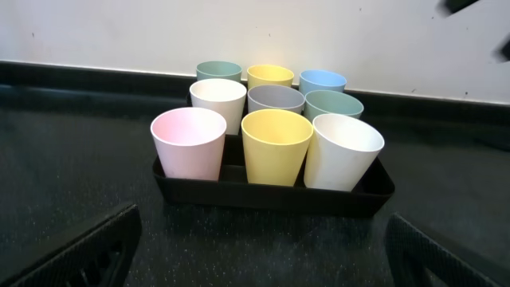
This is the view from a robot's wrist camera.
> find the forward offset of the white cup at (343, 150) from the fingertips along the tool axis
Reply in plain English.
The approach depth from the fingertips to the white cup at (343, 150) is about 156 millimetres.
> Is the tray at (271, 195) leftwards compared to the claw? Yes or no?
no
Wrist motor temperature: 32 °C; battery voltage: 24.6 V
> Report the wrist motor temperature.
32 °C
> Question for the scene: gripper goes 280 millimetres ahead in its facing direction — is the yellow cup at (277, 147) still beyond it? Yes or no?
no
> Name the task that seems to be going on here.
Possibly arranging or picking up cups
> Determine the left-right offset of the white cup at (343, 150) from the fingertips. Reply in plain English.
The lateral offset of the white cup at (343, 150) from the gripper fingertips is 81 millimetres to the right.
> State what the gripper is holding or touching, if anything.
Nothing
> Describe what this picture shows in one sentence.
Nine pastel-coloured cups stand in rows in a black tray on a dark speckled surface, in front of a pale wall.
